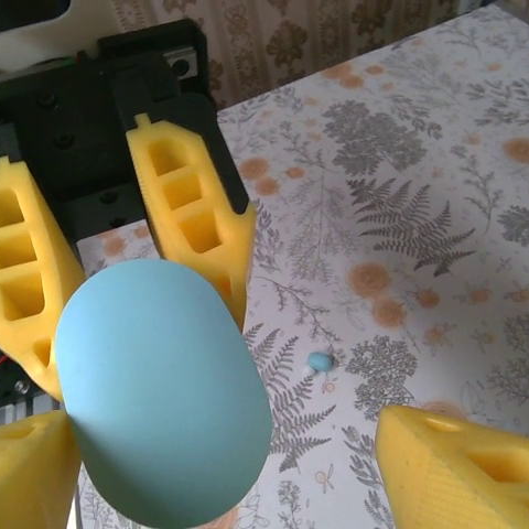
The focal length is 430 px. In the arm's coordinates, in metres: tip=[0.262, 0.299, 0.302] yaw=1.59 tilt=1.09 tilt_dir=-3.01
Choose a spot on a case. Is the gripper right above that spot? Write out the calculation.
Case: at (161, 398)
Spot straight below the gripper: (230, 428)
Offset right in the image ≈ -0.011 m
Offset up in the image ≈ 0.003 m
Image right, in the arm's axes = (cos(yaw), sin(yaw)) = (cos(1.59), sin(1.59)) = (-0.019, 1.000)
Image up, in the arm's axes = (-sin(yaw), cos(yaw)) = (-1.000, -0.019)
Move = offset right * image right + offset up * image up = -0.011 * (-0.019, 1.000) + 0.003 * (-1.000, -0.019) = (-0.003, -0.011) m
Goal = tip + move = (0.262, 0.299) + (-0.003, -0.011) = (0.259, 0.288) m
Distance to move = sqrt((-0.003)^2 + (-0.011)^2) = 0.011 m
Lined up (within 0.02 m)? 0.011 < 0.02, so yes
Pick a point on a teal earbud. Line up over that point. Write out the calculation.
Teal earbud: at (320, 359)
Spot straight below the gripper: (230, 428)
Offset right in the image ≈ 0.028 m
Offset up in the image ≈ 0.130 m
Image right, in the arm's axes = (cos(yaw), sin(yaw)) = (cos(1.59), sin(1.59)) = (-0.019, 1.000)
Image up, in the arm's axes = (-sin(yaw), cos(yaw)) = (-1.000, -0.019)
Move = offset right * image right + offset up * image up = 0.028 * (-0.019, 1.000) + 0.130 * (-1.000, -0.019) = (-0.131, 0.026) m
Goal = tip + move = (0.262, 0.299) + (-0.131, 0.026) = (0.131, 0.325) m
Distance to move = sqrt((-0.131)^2 + 0.026^2) = 0.134 m
Lined up to begin with (within 0.02 m)? 0.134 >= 0.02, so no
